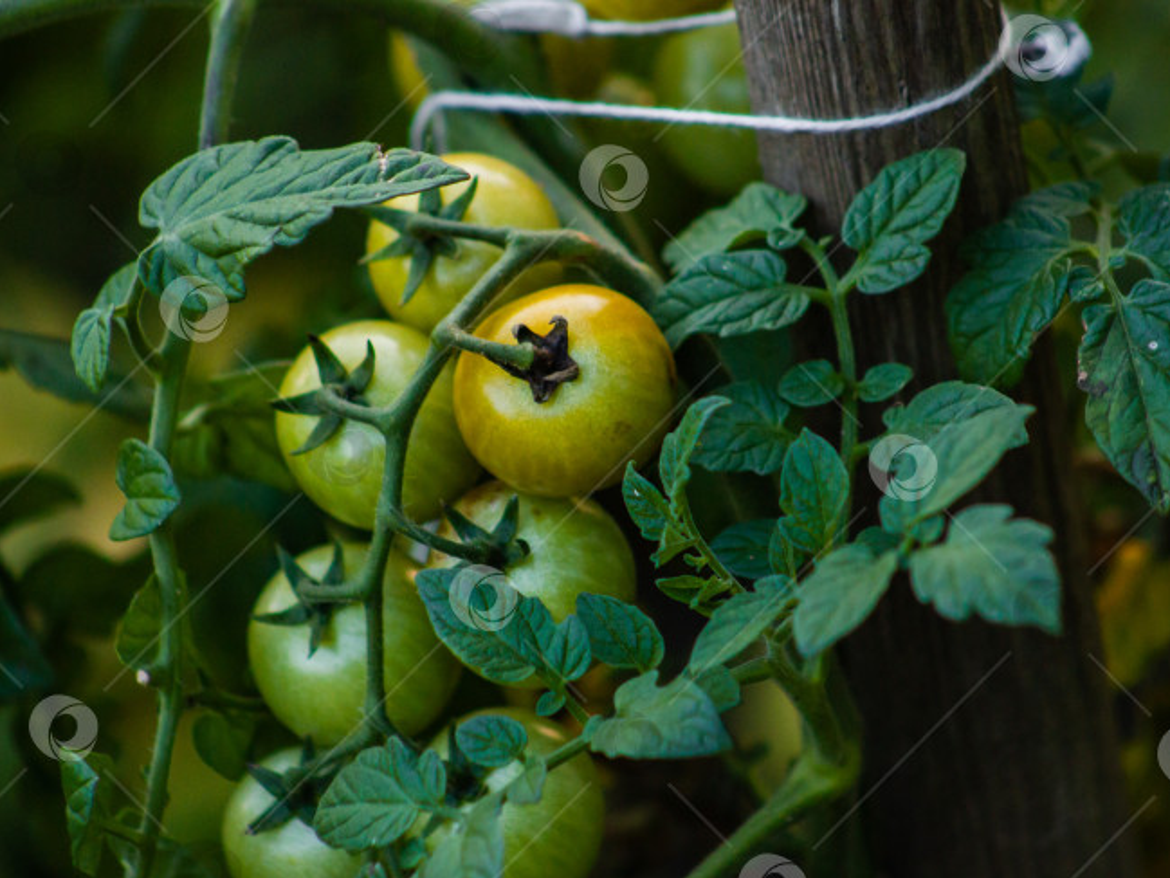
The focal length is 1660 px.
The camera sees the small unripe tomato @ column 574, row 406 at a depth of 39.4 cm.
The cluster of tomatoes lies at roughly 42.9 cm from the camera.
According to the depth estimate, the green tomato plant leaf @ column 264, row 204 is 36.4 cm from the camera.
